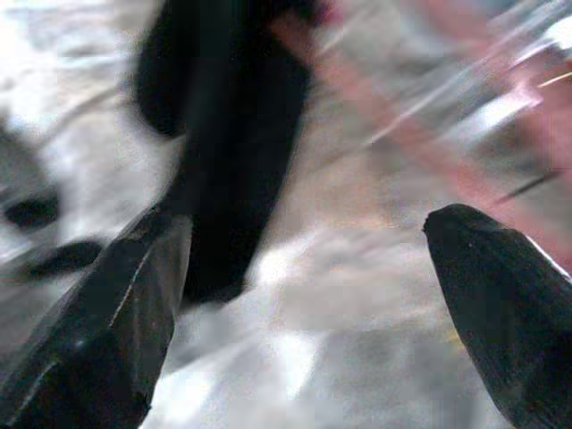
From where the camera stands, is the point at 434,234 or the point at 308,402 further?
the point at 308,402

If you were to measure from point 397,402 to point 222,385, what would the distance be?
0.431 meters

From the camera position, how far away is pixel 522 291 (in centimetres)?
6.3

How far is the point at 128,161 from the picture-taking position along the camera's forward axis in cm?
94.9

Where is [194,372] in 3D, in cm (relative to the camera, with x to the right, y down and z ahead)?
(-20.9, 36.2, 81.4)

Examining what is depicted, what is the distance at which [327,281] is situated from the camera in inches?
38.02

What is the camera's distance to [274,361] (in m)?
0.861

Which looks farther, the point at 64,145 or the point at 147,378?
the point at 64,145

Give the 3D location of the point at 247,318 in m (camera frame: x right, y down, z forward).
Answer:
(-0.096, 0.260, 0.882)

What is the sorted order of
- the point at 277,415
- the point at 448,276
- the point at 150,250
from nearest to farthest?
the point at 150,250, the point at 448,276, the point at 277,415

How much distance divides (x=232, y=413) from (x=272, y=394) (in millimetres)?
96

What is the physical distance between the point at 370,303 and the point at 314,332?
180mm

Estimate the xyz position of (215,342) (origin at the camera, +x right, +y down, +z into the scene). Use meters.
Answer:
(-0.166, 0.307, 0.848)

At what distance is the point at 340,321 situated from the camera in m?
0.932

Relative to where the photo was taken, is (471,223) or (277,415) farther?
(277,415)

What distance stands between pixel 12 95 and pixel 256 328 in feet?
2.921

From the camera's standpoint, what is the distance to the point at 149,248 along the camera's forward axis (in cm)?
6.9

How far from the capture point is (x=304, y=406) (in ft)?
2.759

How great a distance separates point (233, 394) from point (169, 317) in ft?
2.760

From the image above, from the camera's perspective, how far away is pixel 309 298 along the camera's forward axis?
0.936m

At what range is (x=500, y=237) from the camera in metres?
0.069

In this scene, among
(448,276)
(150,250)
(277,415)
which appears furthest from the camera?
(277,415)
